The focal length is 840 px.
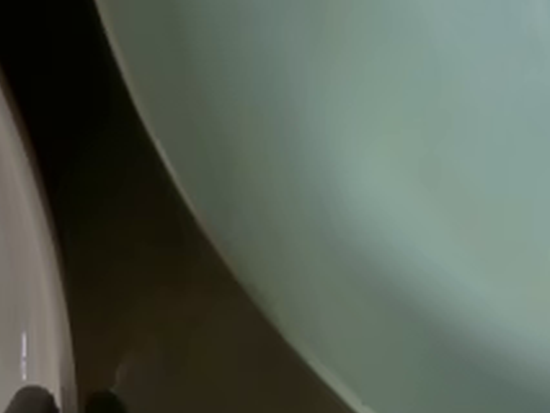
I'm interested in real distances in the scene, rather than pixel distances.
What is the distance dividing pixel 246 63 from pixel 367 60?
1.3 centimetres

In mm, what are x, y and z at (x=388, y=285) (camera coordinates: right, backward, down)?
(13, -109, 9)

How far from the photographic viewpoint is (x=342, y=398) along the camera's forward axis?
0.398 feet

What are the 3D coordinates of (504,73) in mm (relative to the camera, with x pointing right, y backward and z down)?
(24, -99, -15)

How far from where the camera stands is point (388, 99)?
101 mm

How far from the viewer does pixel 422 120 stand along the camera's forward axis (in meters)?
0.102

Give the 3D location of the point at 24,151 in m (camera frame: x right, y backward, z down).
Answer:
(-0.033, -0.108, -0.007)

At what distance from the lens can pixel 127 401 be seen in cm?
12.3

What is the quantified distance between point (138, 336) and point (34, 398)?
0.032 m

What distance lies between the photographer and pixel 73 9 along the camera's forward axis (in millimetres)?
99

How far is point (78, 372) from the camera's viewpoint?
122 mm

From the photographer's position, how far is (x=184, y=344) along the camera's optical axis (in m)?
0.119

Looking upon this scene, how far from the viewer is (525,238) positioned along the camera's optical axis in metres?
0.107

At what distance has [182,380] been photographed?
12.2 cm

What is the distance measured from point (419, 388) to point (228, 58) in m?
0.047
